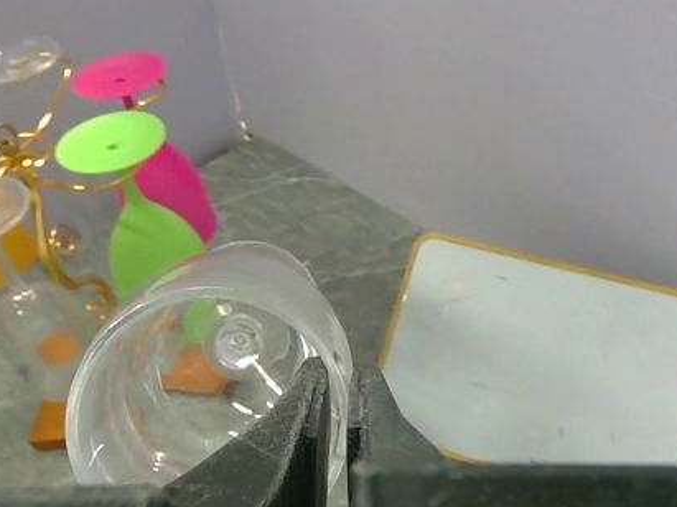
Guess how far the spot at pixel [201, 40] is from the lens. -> 974 mm
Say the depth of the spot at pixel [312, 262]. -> 855 mm
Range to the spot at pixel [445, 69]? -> 698 mm
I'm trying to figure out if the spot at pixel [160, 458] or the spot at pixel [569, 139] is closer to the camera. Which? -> the spot at pixel [160, 458]
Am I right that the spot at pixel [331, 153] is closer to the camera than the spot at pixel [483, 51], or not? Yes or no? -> no
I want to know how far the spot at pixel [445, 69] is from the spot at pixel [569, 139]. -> 156 mm
